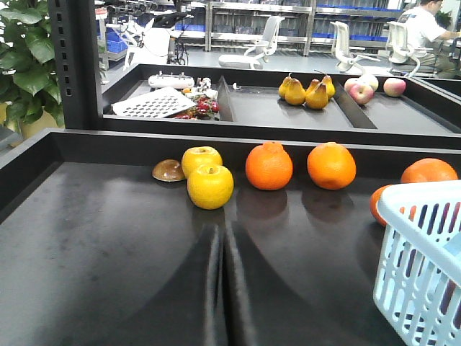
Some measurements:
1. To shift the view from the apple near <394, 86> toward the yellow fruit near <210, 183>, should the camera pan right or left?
left
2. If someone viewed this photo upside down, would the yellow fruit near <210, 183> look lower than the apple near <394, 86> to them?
no
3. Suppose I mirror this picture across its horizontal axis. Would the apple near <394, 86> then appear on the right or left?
right
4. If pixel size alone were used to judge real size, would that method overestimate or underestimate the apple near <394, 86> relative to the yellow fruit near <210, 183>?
underestimate
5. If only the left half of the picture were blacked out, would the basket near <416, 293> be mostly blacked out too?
no
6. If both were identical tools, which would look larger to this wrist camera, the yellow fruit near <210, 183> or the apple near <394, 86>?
the yellow fruit
